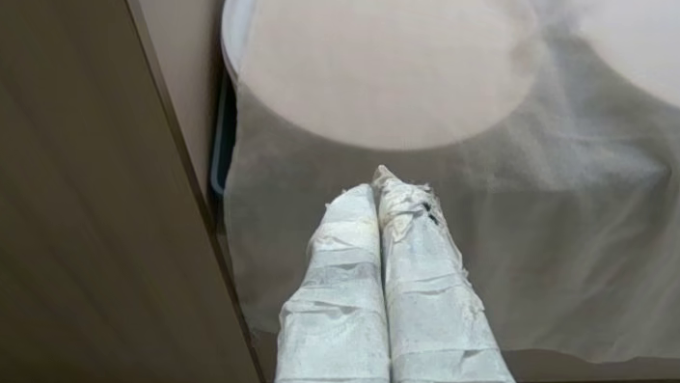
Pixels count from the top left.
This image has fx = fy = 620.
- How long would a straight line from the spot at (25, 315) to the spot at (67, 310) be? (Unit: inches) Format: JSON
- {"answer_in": 1.6}
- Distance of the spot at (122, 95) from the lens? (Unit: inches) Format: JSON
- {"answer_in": 12.7}
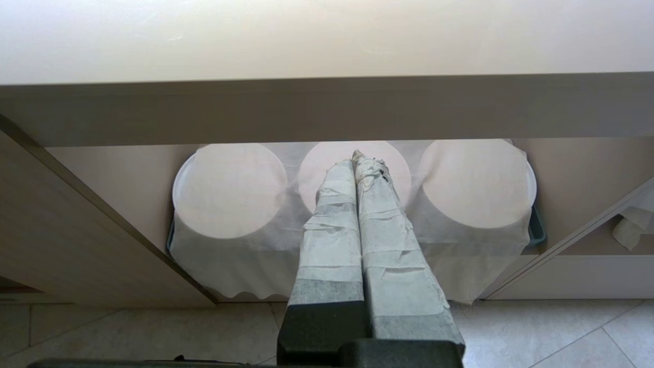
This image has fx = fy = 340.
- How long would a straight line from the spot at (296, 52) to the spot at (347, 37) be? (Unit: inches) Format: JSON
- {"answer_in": 2.0}
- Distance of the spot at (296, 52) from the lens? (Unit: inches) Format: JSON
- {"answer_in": 12.2}
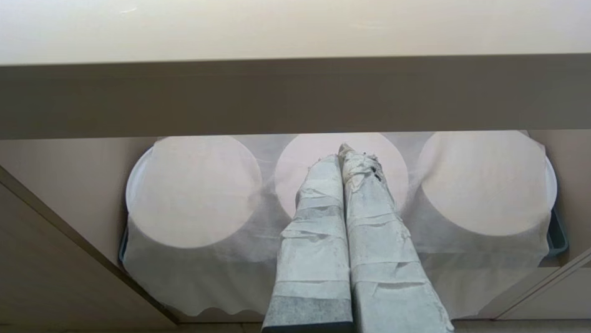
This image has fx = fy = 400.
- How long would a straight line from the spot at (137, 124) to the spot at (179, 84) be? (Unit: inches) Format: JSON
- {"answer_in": 3.3}
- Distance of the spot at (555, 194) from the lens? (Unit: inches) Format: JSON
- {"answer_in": 26.4}
